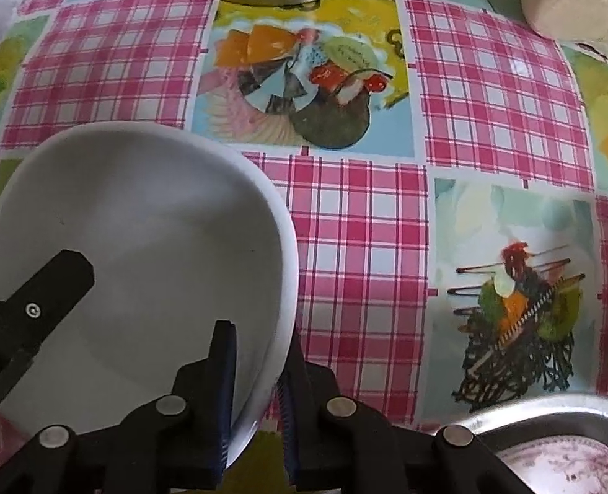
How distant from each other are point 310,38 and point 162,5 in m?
0.102

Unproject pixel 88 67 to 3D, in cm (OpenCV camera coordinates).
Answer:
(-12.7, -10.9, 18.5)

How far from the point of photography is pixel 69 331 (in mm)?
133

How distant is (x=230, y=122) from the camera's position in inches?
7.19

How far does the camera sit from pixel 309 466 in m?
0.066

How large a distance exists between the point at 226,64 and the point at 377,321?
0.154 metres

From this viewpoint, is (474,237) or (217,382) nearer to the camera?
(217,382)

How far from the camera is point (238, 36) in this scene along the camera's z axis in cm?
19.4

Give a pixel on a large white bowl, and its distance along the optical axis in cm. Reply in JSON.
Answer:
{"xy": [143, 242], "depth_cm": 14.3}

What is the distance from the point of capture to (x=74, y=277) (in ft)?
0.389

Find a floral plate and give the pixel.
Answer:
(559,465)

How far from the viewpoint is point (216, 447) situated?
0.067 meters

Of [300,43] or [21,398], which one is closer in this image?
[21,398]

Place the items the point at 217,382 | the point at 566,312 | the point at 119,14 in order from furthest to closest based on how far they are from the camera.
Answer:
the point at 119,14
the point at 566,312
the point at 217,382

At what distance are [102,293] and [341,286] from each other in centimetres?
10.5

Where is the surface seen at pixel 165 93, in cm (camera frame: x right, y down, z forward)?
(-7.3, -8.3, 18.4)

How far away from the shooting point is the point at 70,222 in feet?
0.418

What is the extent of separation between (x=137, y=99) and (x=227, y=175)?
0.107 metres

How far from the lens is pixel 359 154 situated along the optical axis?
183 millimetres
